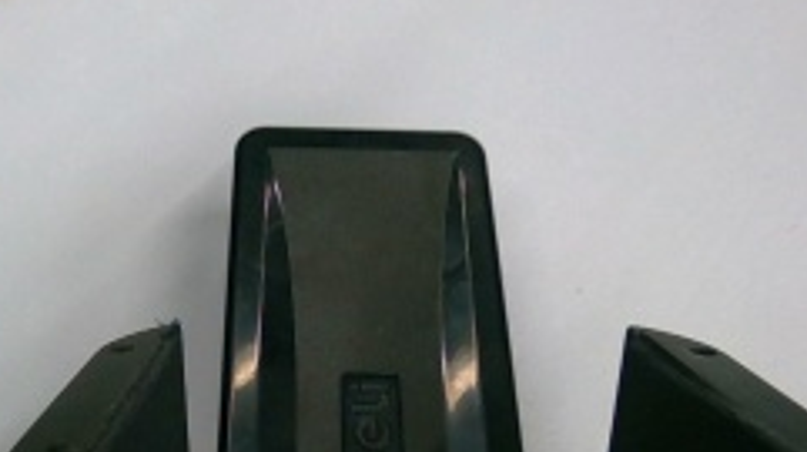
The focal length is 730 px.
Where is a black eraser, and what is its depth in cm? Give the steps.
Location: (366, 433)
Endpoints: (222, 431), (517, 431)
Apparent span = 517 − 222 = 295 px
True span ≈ 4.2 cm
Depth = focal length × true span ÷ apparent span = 730 × 4.2 ÷ 295 = 10.4 cm
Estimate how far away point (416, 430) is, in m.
0.104
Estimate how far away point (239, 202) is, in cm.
12.6
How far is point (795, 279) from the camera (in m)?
0.171
